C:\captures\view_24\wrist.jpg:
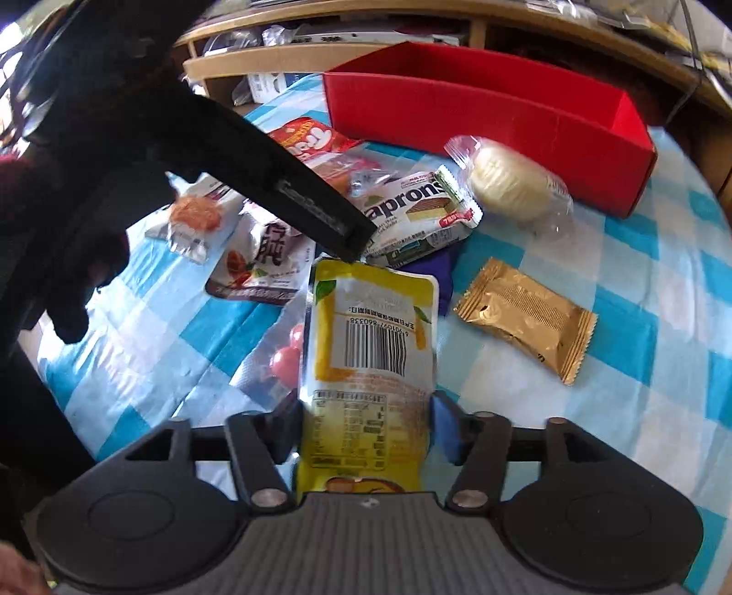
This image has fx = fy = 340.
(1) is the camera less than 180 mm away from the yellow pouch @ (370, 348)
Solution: Yes.
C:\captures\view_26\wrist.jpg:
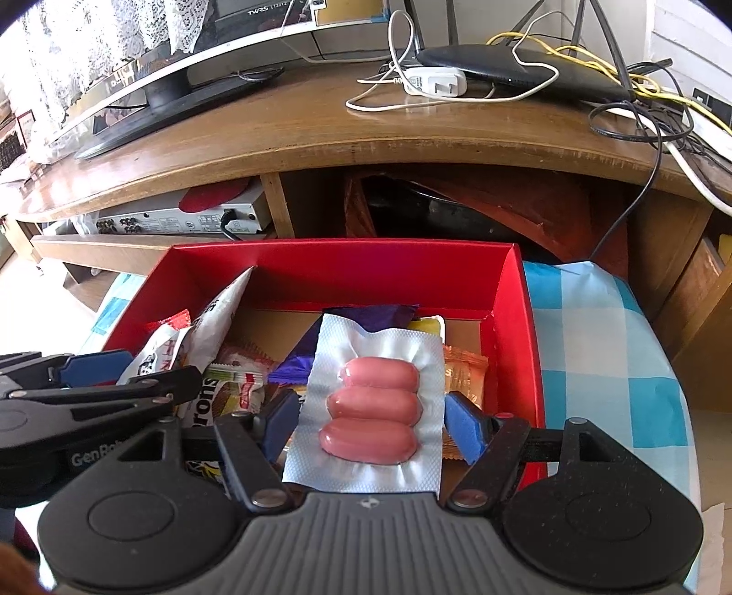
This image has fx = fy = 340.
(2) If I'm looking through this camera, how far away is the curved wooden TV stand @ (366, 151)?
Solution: Roughly 202 mm.
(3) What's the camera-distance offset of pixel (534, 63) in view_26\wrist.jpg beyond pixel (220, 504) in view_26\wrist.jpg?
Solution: Roughly 172 mm.
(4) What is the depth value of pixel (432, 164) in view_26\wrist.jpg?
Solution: Roughly 294 mm.
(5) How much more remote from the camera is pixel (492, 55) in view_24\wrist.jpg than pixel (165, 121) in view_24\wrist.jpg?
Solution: Roughly 225 mm.
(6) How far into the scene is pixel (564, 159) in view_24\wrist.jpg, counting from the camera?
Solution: Roughly 209 mm.
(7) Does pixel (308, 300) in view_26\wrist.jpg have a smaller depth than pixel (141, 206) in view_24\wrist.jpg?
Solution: No.
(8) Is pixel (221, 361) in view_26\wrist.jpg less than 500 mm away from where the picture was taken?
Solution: Yes.
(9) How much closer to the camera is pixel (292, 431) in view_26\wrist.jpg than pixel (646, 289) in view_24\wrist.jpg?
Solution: 62 mm.
